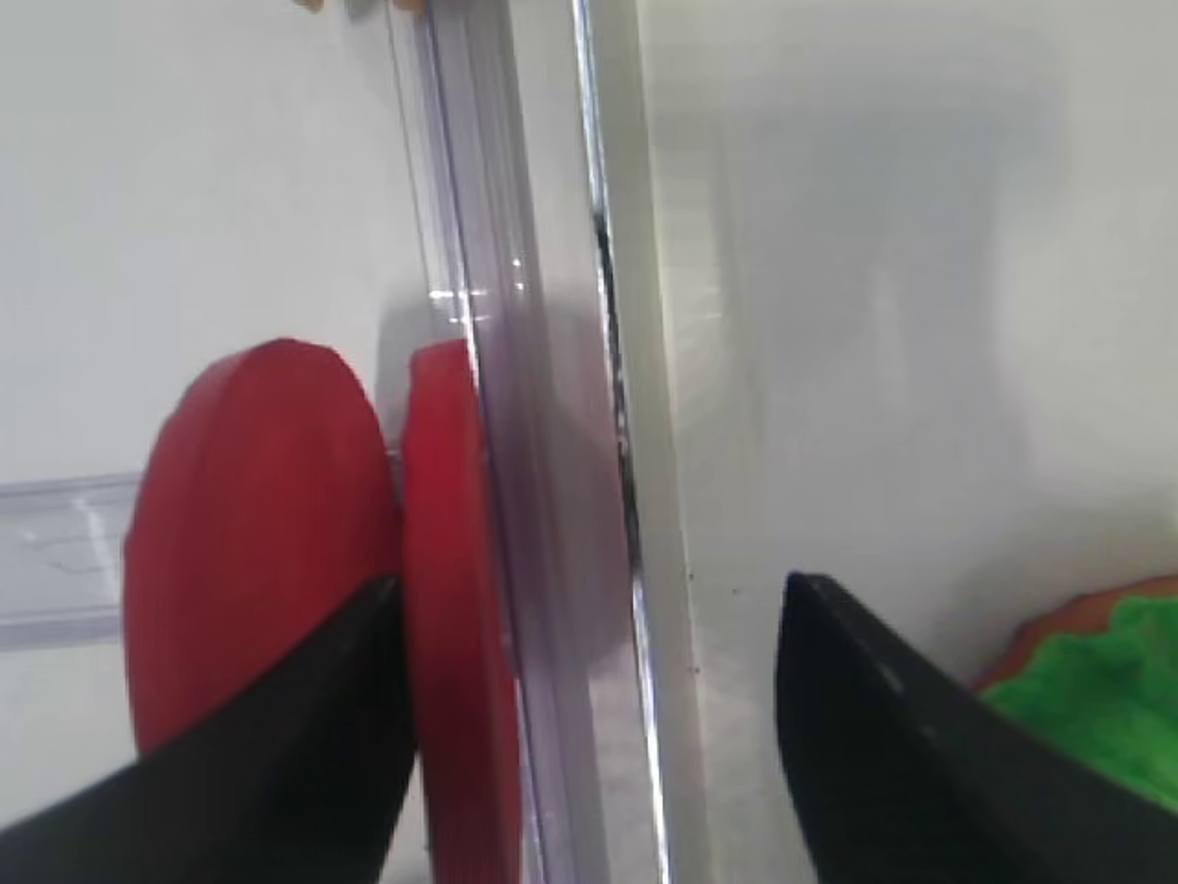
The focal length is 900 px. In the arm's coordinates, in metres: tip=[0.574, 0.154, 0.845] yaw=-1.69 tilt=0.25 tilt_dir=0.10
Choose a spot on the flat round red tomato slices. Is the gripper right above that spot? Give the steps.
Flat round red tomato slices: at (278, 535)
Spot straight below the gripper: (610, 505)
Offset right in the image ≈ -0.042 m
Offset up in the image ≈ 0.011 m, ignoring height (the point only appears below the landing spot because of the viewpoint)
Image right, in the arm's axes = (cos(yaw), sin(yaw)) = (cos(-1.69), sin(-1.69)) = (-0.119, -0.993)
Image up, in the arm's axes = (-sin(yaw), cos(yaw)) = (0.993, -0.119)
Move = offset right × image right + offset up × image up = -0.042 × (-0.119, -0.993) + 0.011 × (0.993, -0.119) = (0.016, 0.040) m
New position = tip + move = (0.574, 0.154) + (0.016, 0.040) = (0.590, 0.194) m
Distance to move = √(0.016² + 0.040²) = 0.043 m
Lined up (within 0.02 m)? 0.043 ≥ 0.02, so no
